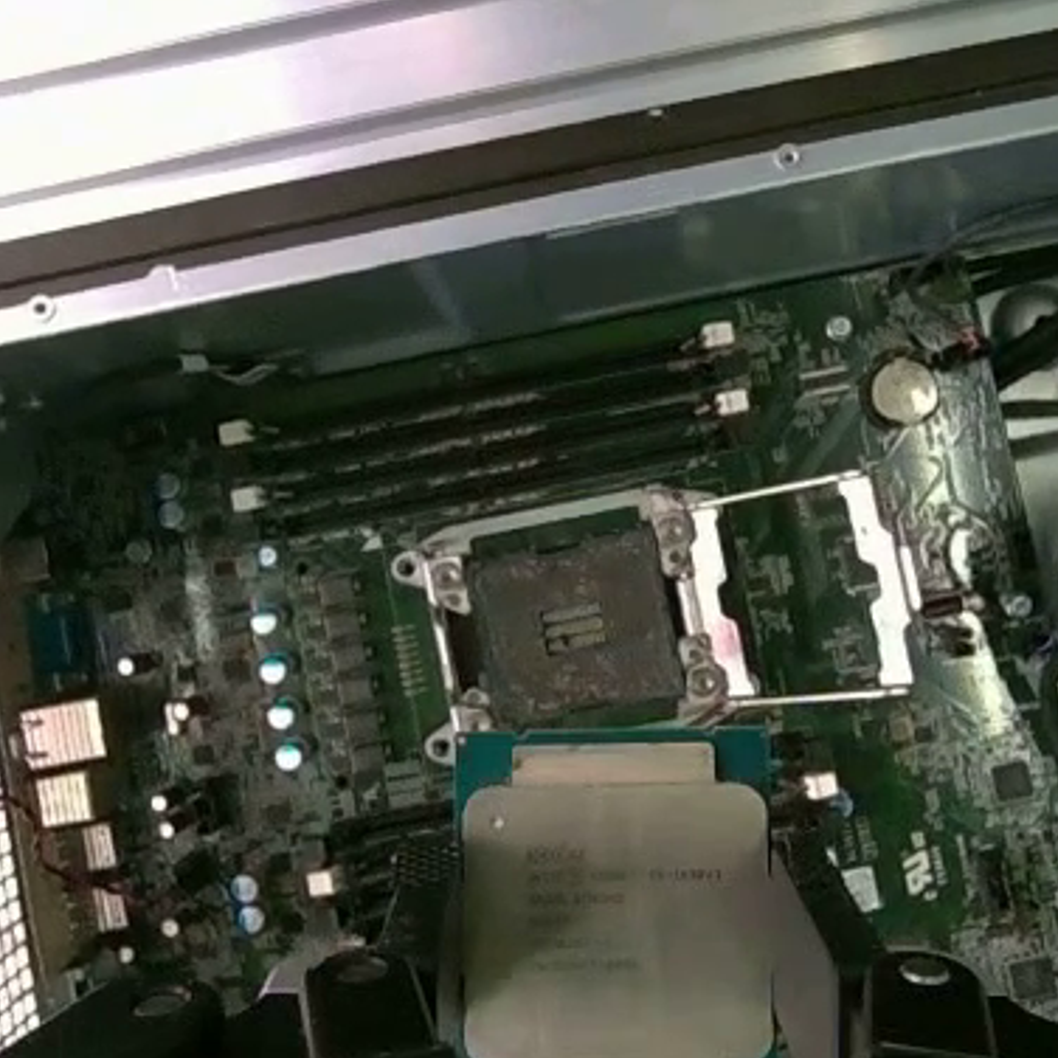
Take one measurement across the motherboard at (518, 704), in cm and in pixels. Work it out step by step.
Physical span ≈ 30.2 cm
Edges: (25, 772), (1043, 632)
Span in the image = √((1043 - 25)² + (772 - 632)²) = 1028 px
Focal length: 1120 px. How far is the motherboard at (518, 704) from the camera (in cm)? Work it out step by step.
Depth = focal length · physical span / span in the image = 1120 · 30.2 / 1028 = 32.9 cm
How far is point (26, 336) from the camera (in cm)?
20.2
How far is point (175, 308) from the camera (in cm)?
20.1
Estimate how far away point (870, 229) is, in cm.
30.0
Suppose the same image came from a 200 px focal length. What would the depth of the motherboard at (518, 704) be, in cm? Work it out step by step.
Depth = focal length · physical span / span in the image = 200 · 30.2 / 1028 = 5.9 cm
